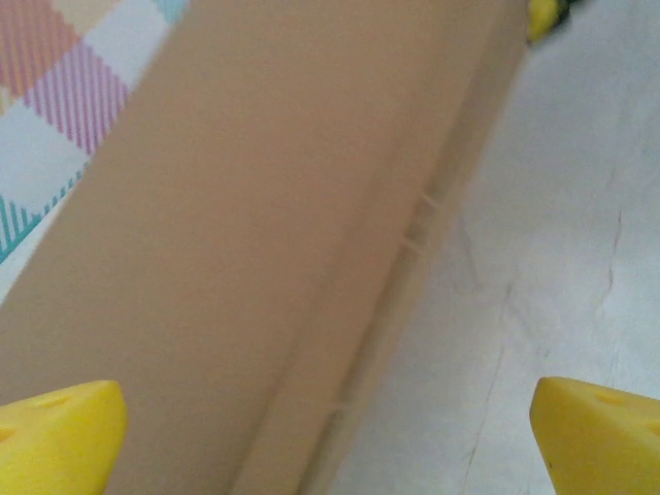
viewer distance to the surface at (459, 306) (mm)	247
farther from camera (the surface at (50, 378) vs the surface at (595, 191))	surface at (595, 191)
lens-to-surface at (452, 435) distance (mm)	218
